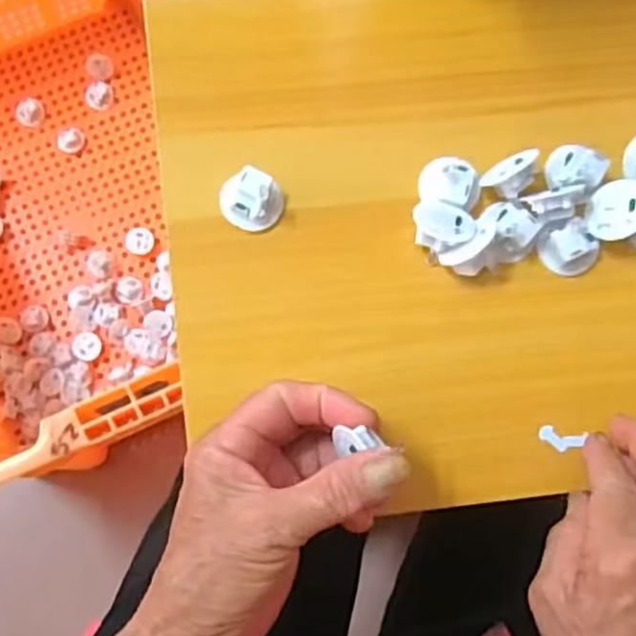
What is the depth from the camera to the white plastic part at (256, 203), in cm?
38.6
